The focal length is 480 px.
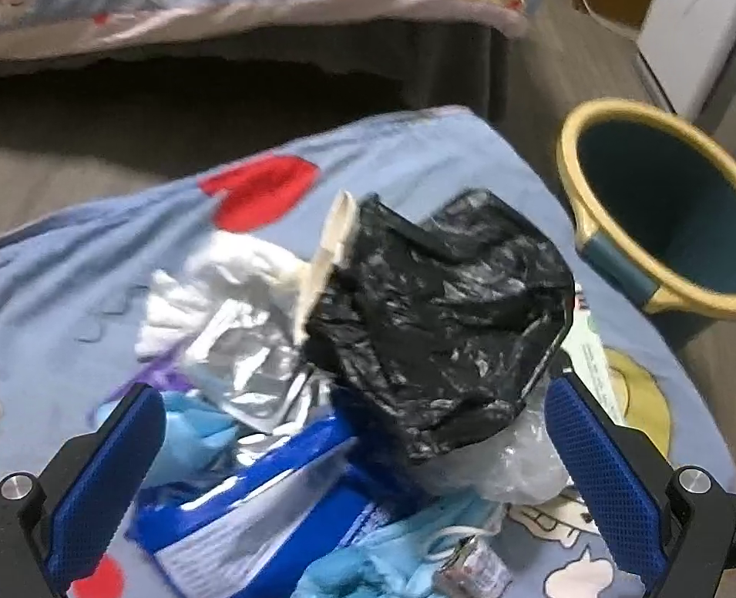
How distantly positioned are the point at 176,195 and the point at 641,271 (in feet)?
1.143

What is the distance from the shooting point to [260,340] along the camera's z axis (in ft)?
0.867

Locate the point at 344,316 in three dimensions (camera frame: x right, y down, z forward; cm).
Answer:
(-1.0, 0.8, 20.8)

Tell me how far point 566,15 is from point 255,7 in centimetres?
112.0

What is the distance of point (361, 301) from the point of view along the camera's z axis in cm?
21.1

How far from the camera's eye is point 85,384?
0.258 m

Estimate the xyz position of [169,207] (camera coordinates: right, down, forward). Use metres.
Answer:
(-0.144, -0.064, 0.318)

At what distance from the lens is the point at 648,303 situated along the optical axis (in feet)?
0.997

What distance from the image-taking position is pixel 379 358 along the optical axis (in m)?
0.197

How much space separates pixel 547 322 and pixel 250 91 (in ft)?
2.448

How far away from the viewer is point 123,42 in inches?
20.56

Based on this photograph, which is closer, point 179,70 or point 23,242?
point 23,242

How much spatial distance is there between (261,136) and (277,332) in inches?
21.47

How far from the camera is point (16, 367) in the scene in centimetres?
25.2

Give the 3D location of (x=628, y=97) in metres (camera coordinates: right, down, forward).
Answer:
(0.622, -0.459, 0.924)

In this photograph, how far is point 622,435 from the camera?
0.082 m

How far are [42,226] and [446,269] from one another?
0.300 m

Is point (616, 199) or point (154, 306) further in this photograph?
point (616, 199)

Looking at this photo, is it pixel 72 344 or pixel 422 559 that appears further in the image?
pixel 72 344

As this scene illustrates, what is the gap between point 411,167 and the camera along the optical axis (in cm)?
37.4

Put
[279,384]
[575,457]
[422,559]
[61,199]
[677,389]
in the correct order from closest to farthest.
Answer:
[575,457] < [422,559] < [279,384] < [677,389] < [61,199]

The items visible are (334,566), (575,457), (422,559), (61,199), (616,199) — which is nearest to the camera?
(575,457)

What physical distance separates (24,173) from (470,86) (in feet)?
2.450
